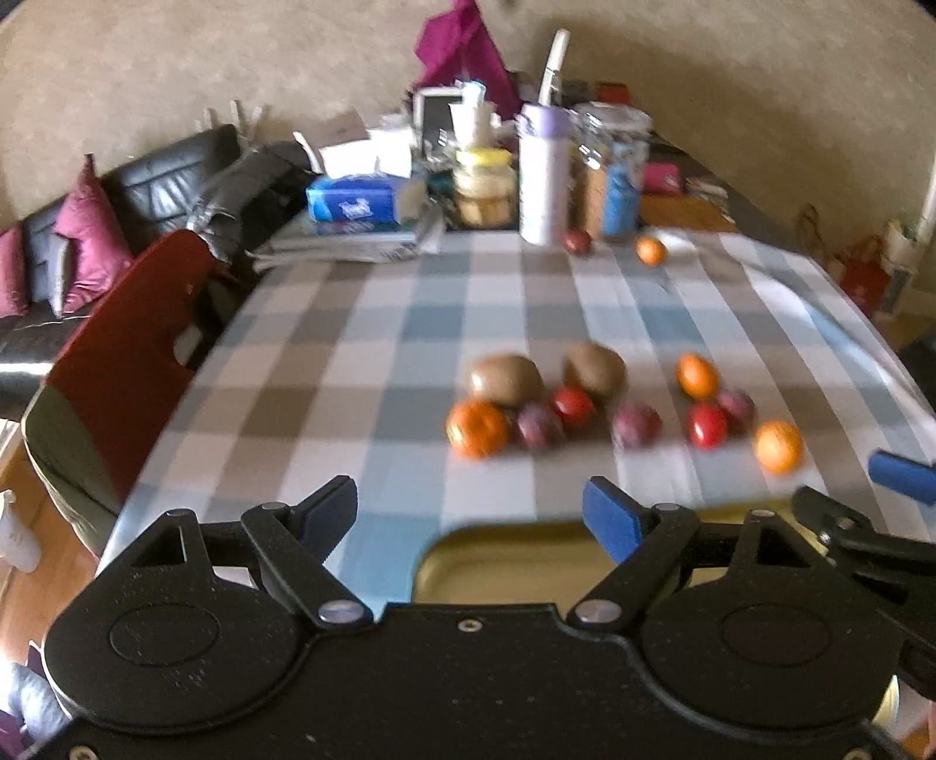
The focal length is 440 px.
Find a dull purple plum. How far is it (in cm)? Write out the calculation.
Location: (635, 423)
Endpoints: (636, 401), (636, 448)
Size in pixels = 448 - 401 = 47 px
True size: about 3.4 cm
Depth = focal length * true size / size in pixels = 440 * 3.4 / 47 = 31.8 cm
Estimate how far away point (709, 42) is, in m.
1.065
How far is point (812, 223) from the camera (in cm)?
145.0
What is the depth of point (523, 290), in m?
0.484
